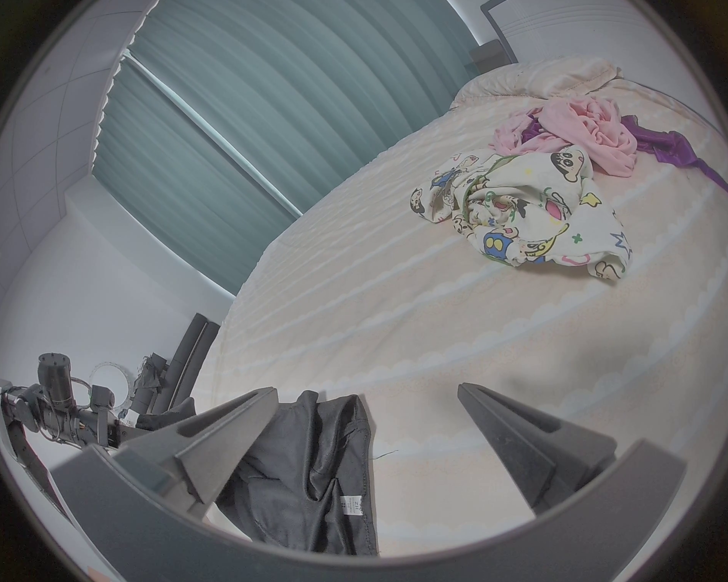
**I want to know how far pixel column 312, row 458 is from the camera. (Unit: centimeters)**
17.0

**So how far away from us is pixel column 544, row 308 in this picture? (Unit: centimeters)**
13.8

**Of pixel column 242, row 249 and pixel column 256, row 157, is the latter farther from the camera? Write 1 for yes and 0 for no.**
0

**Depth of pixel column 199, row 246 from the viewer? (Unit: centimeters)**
173.0

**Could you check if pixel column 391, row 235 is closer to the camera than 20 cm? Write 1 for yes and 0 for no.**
0

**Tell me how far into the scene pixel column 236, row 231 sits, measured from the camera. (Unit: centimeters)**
163.9

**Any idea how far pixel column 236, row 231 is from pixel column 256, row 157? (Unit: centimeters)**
75.2

